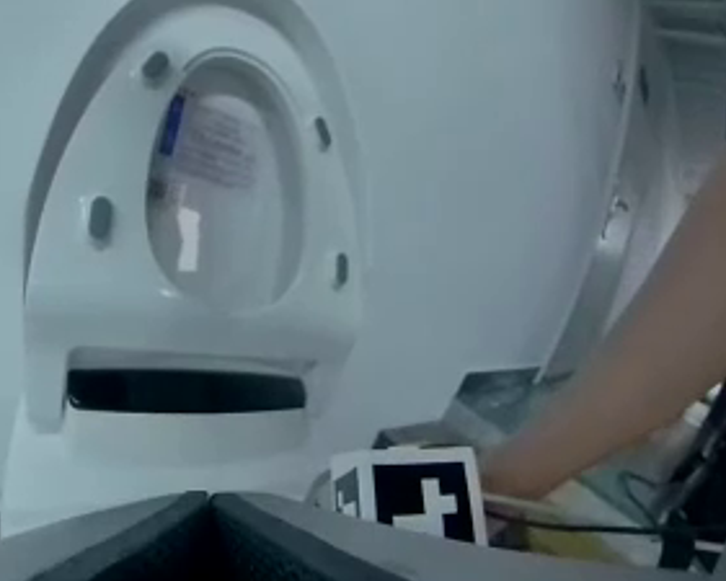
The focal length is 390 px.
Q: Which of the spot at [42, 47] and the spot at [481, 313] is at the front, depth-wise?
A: The spot at [42, 47]
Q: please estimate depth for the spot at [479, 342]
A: About 1.267 metres
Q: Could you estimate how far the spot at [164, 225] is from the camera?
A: About 0.396 metres
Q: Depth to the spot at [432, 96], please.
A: About 0.794 metres
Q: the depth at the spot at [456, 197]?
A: About 0.940 metres
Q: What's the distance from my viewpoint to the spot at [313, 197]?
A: About 0.473 metres
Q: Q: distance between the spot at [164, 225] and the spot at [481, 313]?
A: About 1.003 metres
